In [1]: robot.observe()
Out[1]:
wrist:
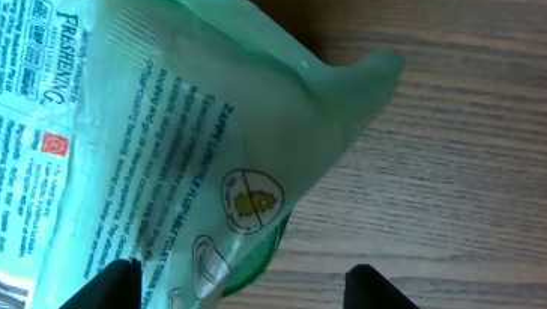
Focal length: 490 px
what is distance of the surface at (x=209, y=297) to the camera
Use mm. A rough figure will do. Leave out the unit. 102
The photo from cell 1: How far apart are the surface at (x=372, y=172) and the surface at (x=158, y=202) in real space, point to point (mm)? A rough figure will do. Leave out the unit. 128
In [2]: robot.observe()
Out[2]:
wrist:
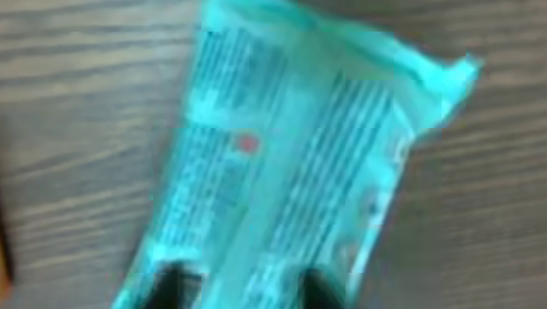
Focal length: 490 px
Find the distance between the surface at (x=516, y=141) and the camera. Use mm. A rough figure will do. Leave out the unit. 169
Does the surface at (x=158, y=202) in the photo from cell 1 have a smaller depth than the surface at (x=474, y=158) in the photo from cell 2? Yes
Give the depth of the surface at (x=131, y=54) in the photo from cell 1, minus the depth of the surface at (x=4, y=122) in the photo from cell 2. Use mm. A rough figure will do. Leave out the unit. -80
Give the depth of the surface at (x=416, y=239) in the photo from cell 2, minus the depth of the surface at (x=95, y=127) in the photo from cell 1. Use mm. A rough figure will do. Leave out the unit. 90
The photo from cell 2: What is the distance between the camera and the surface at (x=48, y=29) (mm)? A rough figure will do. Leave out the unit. 151
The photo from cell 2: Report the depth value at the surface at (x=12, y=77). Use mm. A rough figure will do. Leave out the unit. 156
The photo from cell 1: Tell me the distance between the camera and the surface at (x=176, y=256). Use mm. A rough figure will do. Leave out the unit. 97
